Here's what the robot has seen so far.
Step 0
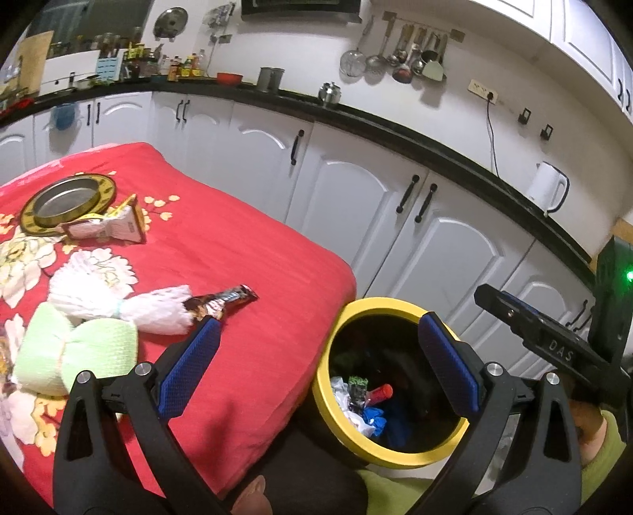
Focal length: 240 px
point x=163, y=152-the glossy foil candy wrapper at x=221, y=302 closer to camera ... The glossy foil candy wrapper at x=221, y=302.
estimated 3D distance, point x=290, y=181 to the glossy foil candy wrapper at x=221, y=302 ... 71.0 centimeters.
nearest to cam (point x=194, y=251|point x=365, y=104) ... Point x=194, y=251.
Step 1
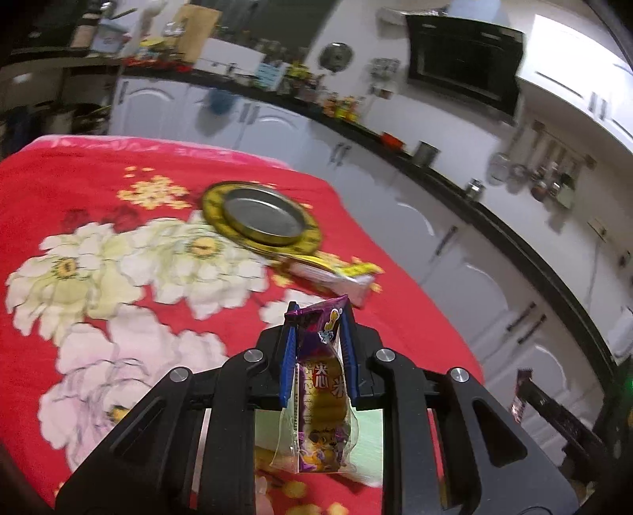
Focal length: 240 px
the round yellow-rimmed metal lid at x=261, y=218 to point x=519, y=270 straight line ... 76.2 centimeters.
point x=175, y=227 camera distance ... 24.9 centimeters.
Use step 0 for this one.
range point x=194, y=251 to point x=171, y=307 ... 11.4 centimeters.
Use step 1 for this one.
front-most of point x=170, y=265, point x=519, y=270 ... Point x=170, y=265.
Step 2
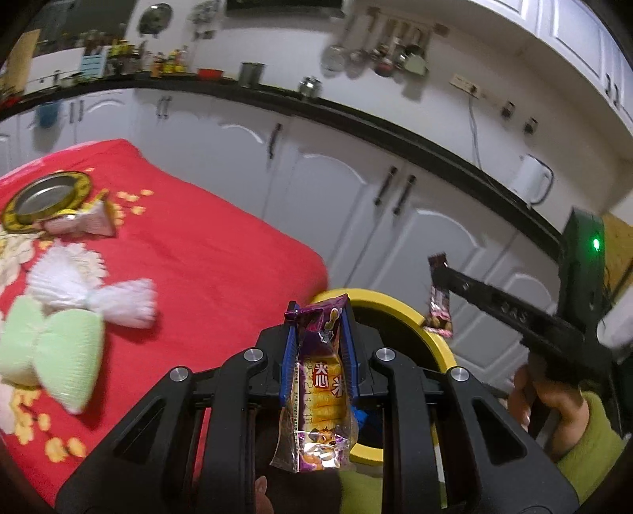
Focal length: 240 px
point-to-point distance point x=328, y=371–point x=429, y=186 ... 65.1 centimeters.
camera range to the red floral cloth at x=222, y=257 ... 26.7 centimeters.
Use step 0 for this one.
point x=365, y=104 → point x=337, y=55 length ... 34.7 centimeters.
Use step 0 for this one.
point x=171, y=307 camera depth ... 16.2 centimeters.
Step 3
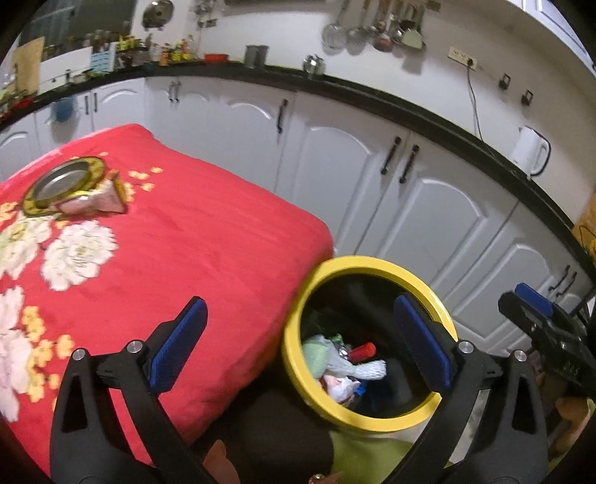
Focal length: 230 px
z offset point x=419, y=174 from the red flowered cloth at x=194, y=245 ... 34.9 centimeters.
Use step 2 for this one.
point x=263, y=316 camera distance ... 22.6 centimeters.
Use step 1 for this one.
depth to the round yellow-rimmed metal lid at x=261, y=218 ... 36.5 centimeters.
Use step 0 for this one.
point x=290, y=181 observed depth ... 84.0 centimeters.
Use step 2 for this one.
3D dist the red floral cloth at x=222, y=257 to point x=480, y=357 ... 99.1 centimeters.
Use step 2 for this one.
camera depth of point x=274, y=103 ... 68.8 centimeters.
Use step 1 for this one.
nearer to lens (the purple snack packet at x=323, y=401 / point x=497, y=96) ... The purple snack packet at x=323, y=401.
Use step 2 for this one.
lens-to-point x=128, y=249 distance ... 22.0 centimeters.
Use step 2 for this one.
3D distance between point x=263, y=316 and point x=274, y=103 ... 72.4 centimeters.
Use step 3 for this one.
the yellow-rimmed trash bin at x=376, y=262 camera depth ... 36.5 centimeters.
